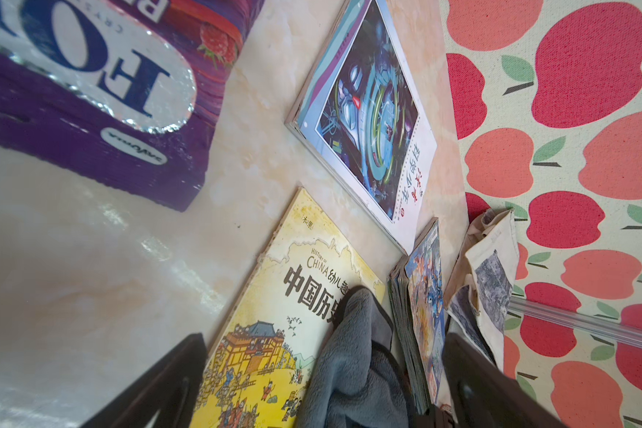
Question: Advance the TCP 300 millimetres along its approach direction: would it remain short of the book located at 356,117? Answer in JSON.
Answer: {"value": false}

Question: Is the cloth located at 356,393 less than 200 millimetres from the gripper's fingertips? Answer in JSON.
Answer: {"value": true}

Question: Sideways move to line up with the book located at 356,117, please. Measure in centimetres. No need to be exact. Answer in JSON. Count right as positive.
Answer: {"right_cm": 3}

